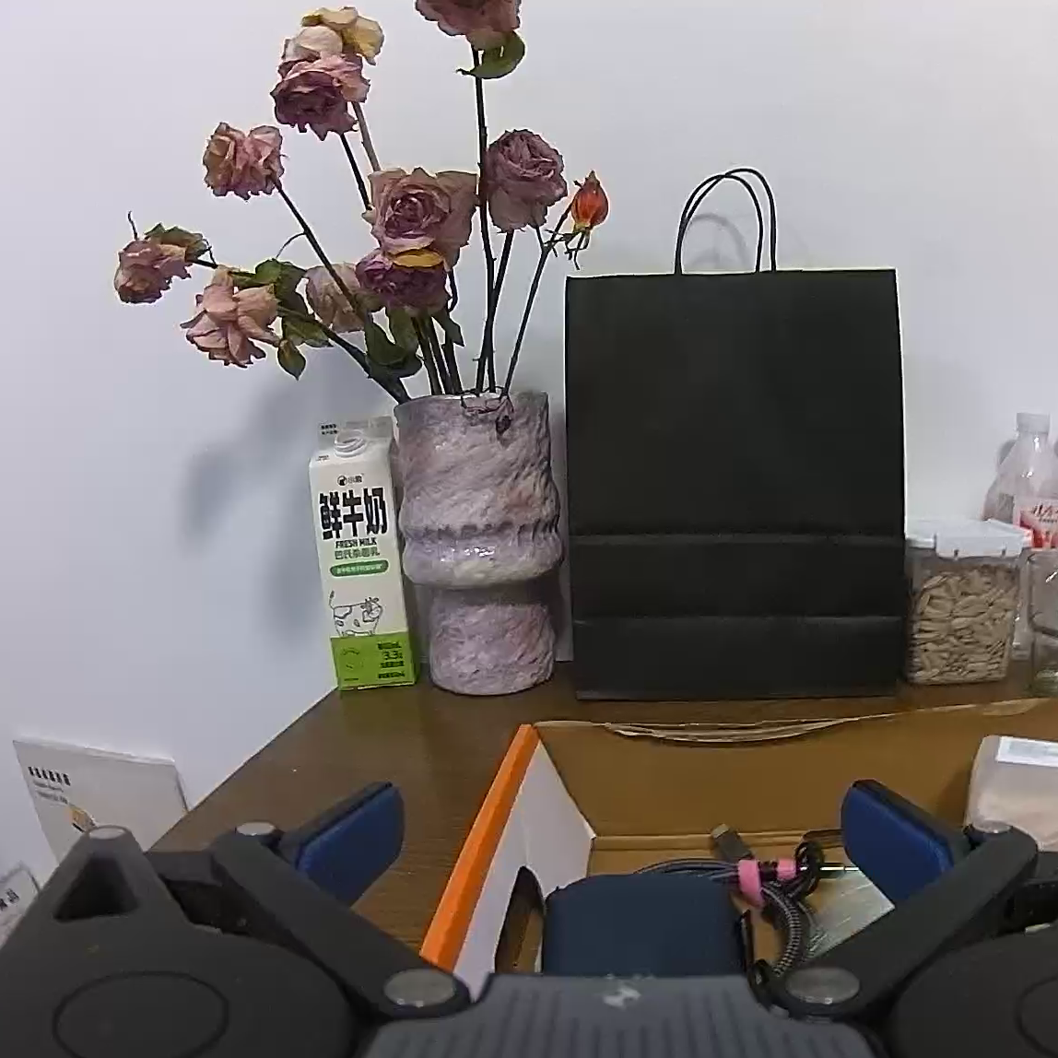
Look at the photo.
Accounting for perspective, the smaller of the black paper bag at (734, 409) and the milk carton at (350, 488) is the milk carton.
Left/right direction to push the black paper bag at (734, 409) to the milk carton at (350, 488): left.
